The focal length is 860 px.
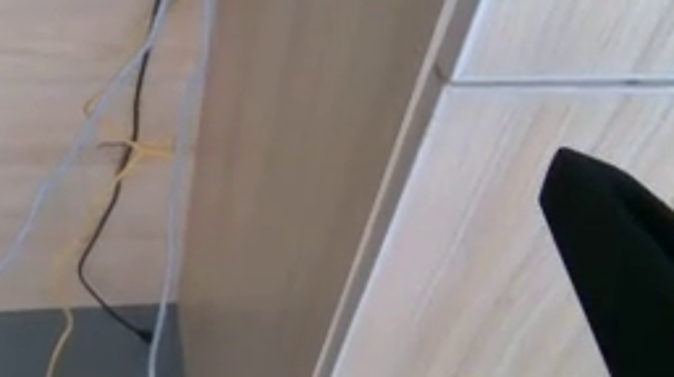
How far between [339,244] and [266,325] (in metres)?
0.203

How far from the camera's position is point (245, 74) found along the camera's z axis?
0.785m

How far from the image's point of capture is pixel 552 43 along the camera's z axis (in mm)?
419

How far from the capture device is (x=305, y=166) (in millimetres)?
618

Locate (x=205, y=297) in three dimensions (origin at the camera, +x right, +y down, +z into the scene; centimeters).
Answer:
(-14.8, 12.5, 98.6)

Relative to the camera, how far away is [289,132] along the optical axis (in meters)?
0.655

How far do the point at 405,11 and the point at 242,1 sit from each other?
36.8 cm

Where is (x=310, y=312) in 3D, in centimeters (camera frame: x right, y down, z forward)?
(-2.0, 8.6, 60.7)

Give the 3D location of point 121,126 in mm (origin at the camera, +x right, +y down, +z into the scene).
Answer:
(-247, -69, 994)

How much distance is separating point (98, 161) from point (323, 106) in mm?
521

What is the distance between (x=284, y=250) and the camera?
26.24 inches

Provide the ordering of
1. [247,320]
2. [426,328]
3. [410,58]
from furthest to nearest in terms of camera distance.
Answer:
[247,320] → [426,328] → [410,58]

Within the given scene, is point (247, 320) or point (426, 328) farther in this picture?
point (247, 320)

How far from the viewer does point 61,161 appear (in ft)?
3.310

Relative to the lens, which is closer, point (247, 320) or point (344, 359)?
point (344, 359)

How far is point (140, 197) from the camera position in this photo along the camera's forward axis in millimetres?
1067

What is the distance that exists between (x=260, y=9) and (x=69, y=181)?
0.424 metres

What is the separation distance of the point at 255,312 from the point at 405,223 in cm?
31.3

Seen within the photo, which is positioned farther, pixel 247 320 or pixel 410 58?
pixel 247 320

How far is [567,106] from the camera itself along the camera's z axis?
45.1cm

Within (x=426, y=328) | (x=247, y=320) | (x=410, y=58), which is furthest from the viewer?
(x=247, y=320)

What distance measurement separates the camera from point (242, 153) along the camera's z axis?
2.634ft

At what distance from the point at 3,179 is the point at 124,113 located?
6.88 inches
